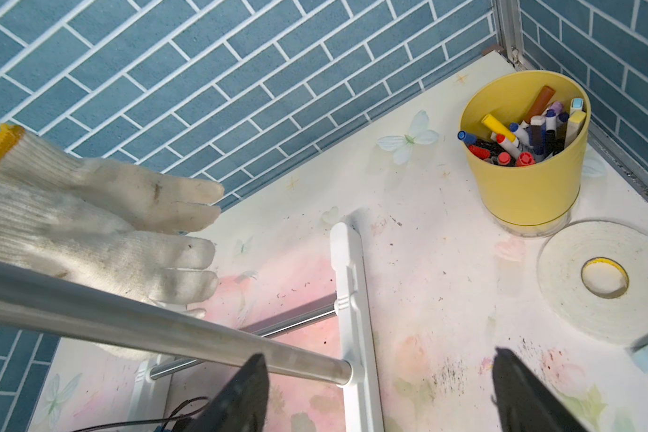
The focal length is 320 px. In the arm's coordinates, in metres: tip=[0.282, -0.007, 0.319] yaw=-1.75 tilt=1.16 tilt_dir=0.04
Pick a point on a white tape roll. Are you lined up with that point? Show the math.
White tape roll: at (617, 316)
Going straight down, the gripper lands at: (507, 418)
Error right in the picture ≈ 0.124 m
Error up in the picture ≈ 0.077 m
Picture right, in the arm's axes = (cos(yaw), sin(yaw)) = (cos(-1.75), sin(-1.75)) = (-0.178, -0.984)
Picture up, in the arm's axes = (-sin(yaw), cos(yaw)) = (0.984, -0.178)
Move = error right × picture right + error up × picture up = 0.124 × (-0.178, -0.984) + 0.077 × (0.984, -0.178) = (0.054, -0.136) m
Target = tip + move = (0.282, -0.007) + (0.054, -0.136) = (0.336, -0.143) m
Distance to move = √(0.054² + (-0.136)²) = 0.146 m
Lined up (within 0.02 m)? 0.146 ≥ 0.02, so no
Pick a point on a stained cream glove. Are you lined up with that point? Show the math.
Stained cream glove: at (162, 202)
Going straight down, the gripper lands at: (507, 418)
Error right in the picture ≈ -0.184 m
Error up in the picture ≈ 0.113 m
Picture right, in the arm's axes = (cos(yaw), sin(yaw)) = (cos(-1.75), sin(-1.75)) = (-0.178, -0.984)
Picture up, in the arm's axes = (-sin(yaw), cos(yaw)) = (0.984, -0.178)
Move = error right × picture right + error up × picture up = -0.184 × (-0.178, -0.984) + 0.113 × (0.984, -0.178) = (0.144, 0.161) m
Target = tip + move = (0.282, -0.007) + (0.144, 0.161) = (0.426, 0.154) m
Distance to move = √(0.144² + 0.161²) = 0.216 m
Lined up (within 0.02 m)? 0.216 ≥ 0.02, so no
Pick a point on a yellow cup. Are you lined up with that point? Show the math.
Yellow cup: at (529, 197)
Going straight down, the gripper lands at: (507, 418)
Error right in the picture ≈ 0.072 m
Error up in the picture ≈ 0.167 m
Picture right, in the arm's axes = (cos(yaw), sin(yaw)) = (cos(-1.75), sin(-1.75)) = (-0.178, -0.984)
Picture up, in the arm's axes = (-sin(yaw), cos(yaw)) = (0.984, -0.178)
Move = error right × picture right + error up × picture up = 0.072 × (-0.178, -0.984) + 0.167 × (0.984, -0.178) = (0.152, -0.101) m
Target = tip + move = (0.282, -0.007) + (0.152, -0.101) = (0.434, -0.108) m
Distance to move = √(0.152² + (-0.101)²) = 0.182 m
Lined up (within 0.02 m)? 0.182 ≥ 0.02, so no
